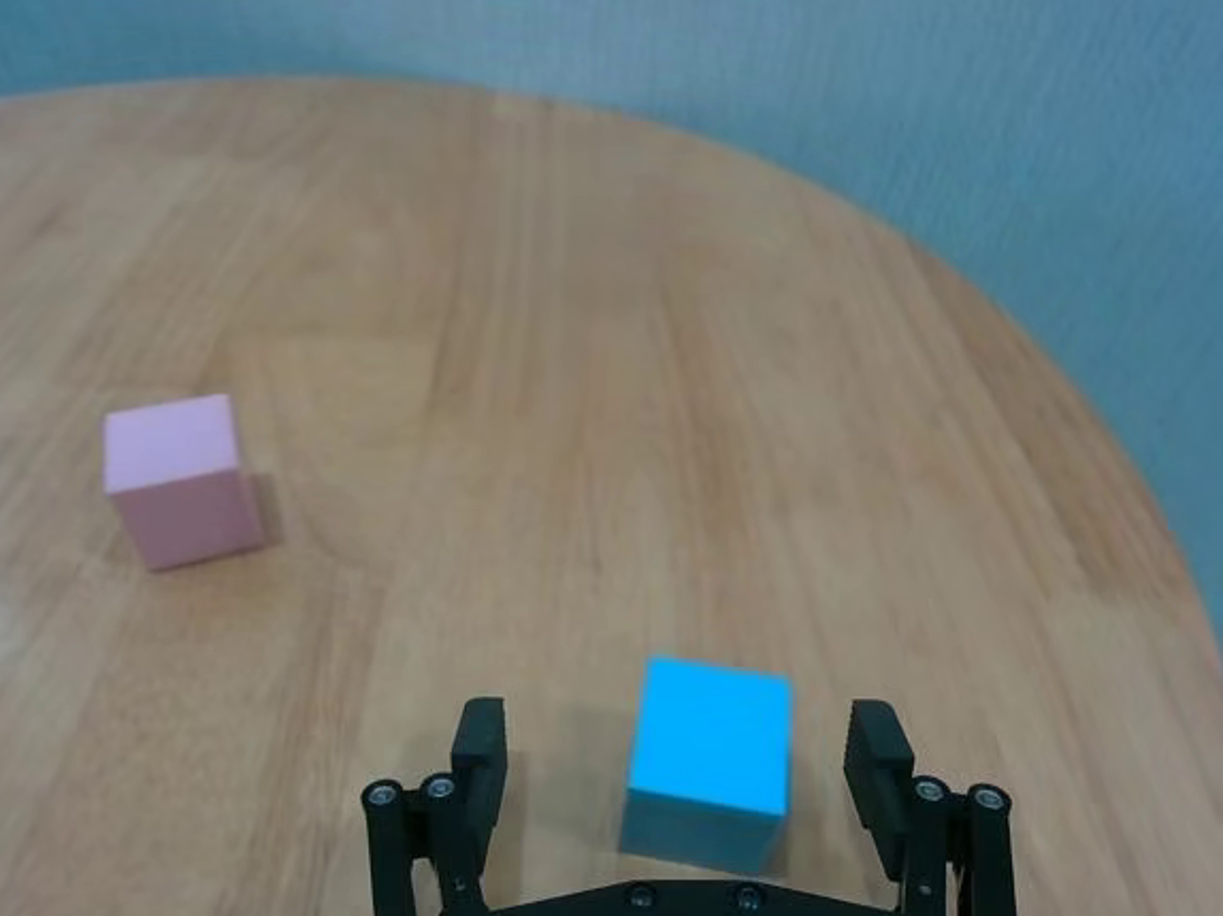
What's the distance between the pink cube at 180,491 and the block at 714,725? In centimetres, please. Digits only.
14.1
